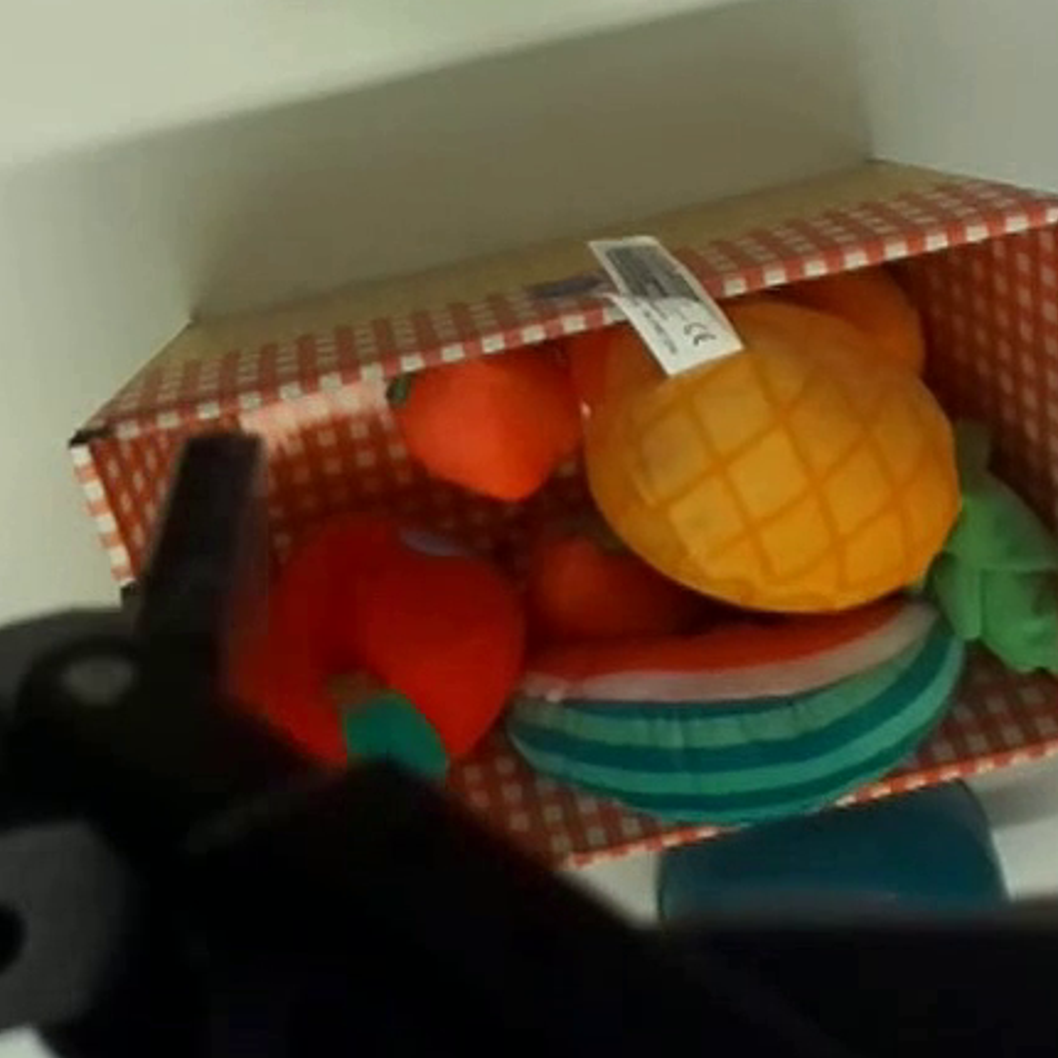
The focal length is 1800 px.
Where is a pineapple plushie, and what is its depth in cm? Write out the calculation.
Position in the image: (763, 461)
Endpoints: (586, 456), (955, 456)
Apparent size = 955 - 586 = 369 px
Real size ≈ 9.5 cm
Distance from the camera = focal length × real size / apparent size = 1800 × 9.5 / 369 = 46.3 cm
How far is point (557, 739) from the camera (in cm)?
52.3
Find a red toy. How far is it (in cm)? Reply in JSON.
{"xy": [392, 613], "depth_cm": 52.5}
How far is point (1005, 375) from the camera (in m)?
0.518
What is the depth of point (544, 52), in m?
0.536
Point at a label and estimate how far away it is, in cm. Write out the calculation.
Position in the image: (653, 289)
Endpoints: (618, 239), (707, 360)
Apparent size = √((707 - 618)² + (360 - 239)²) = 150 px
Real size ≈ 3.8 cm
Distance from the camera = focal length × real size / apparent size = 1800 × 3.8 / 150 = 45.6 cm
